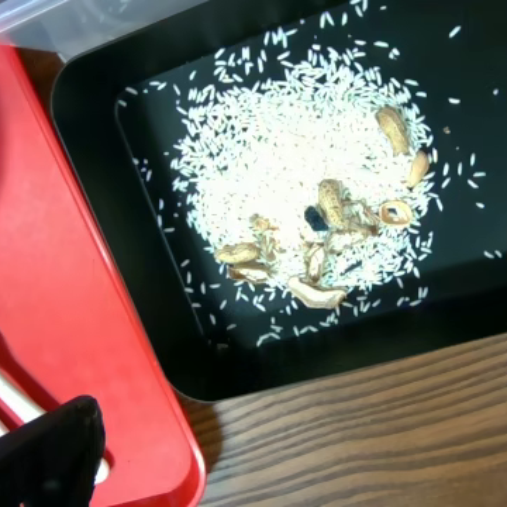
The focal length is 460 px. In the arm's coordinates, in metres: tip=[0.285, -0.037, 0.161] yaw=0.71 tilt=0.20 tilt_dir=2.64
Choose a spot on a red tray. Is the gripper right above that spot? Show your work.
Red tray: pixel (13, 268)
Going straight down, the gripper lands at: (343, 245)
Error right in the image ~ -0.206 m
Error up in the image ~ -0.022 m
Image right, in the arm's axes = (cos(yaw), sin(yaw)) = (cos(0.71), sin(0.71)) = (0.758, 0.652)
Image up, in the arm's axes = (-sin(yaw), cos(yaw)) = (-0.652, 0.758)
Move = error right * image right + error up * image up = -0.206 * (0.758, 0.652) + (-0.022) * (-0.652, 0.758) = (-0.142, -0.151) m
Goal = tip + move = (0.285, -0.037) + (-0.142, -0.151) = (0.143, -0.188) m
Distance to move = sqrt((-0.142)**2 + (-0.151)**2) = 0.207 m
Lined up (within 0.02 m)? 0.207 >= 0.02, so no
